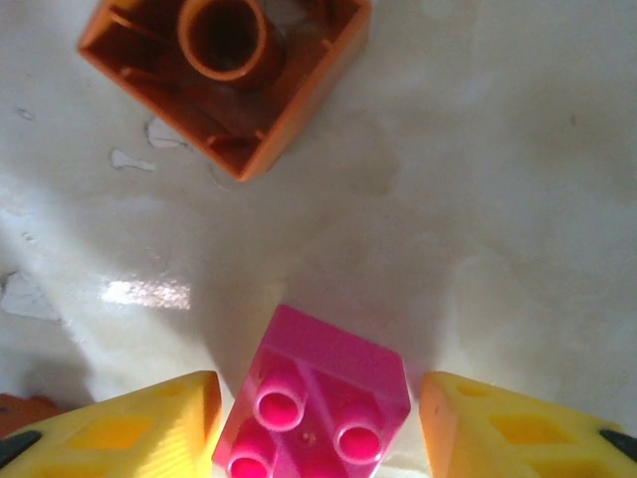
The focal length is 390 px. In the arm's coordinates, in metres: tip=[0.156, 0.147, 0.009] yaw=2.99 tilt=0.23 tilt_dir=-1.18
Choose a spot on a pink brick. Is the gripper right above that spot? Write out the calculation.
Pink brick: pixel (318, 398)
Where the gripper would land: (321, 391)
Error right in the picture ≈ 0.002 m
Error up in the picture ≈ 0.009 m
Picture right, in the arm's axes = (cos(yaw), sin(yaw)) = (cos(2.99), sin(2.99)) = (-0.989, 0.151)
Picture up, in the arm's axes = (-sin(yaw), cos(yaw)) = (-0.151, -0.989)
Move = error right × picture right + error up × picture up = 0.002 × (-0.989, 0.151) + 0.009 × (-0.151, -0.989) = (-0.003, -0.009) m
Goal = tip + move = (0.156, 0.147) + (-0.003, -0.009) = (0.153, 0.138) m
Distance to move = √((-0.003)² + (-0.009)²) = 0.009 m
Lined up (within 0.02 m)? 0.009 < 0.02, so yes
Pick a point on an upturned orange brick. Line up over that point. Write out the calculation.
Upturned orange brick: pixel (225, 75)
Where the gripper would land: (321, 391)
Error right in the picture ≈ -0.011 m
Error up in the picture ≈ 0.068 m
Picture right, in the arm's axes = (cos(yaw), sin(yaw)) = (cos(2.99), sin(2.99)) = (-0.989, 0.151)
Picture up, in the arm's axes = (-sin(yaw), cos(yaw)) = (-0.151, -0.989)
Move = error right × picture right + error up × picture up = -0.011 × (-0.989, 0.151) + 0.068 × (-0.151, -0.989) = (0.001, -0.069) m
Goal = tip + move = (0.156, 0.147) + (0.001, -0.069) = (0.157, 0.078) m
Distance to move = √(0.001² + (-0.069)²) = 0.069 m
Lined up to begin with (within 0.02 m)? 0.069 ≥ 0.02, so no
